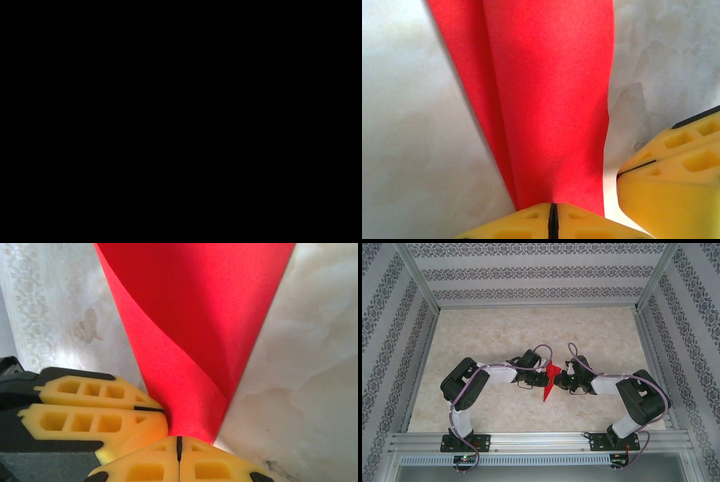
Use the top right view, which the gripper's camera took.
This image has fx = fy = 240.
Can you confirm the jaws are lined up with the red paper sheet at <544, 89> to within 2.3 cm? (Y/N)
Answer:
N
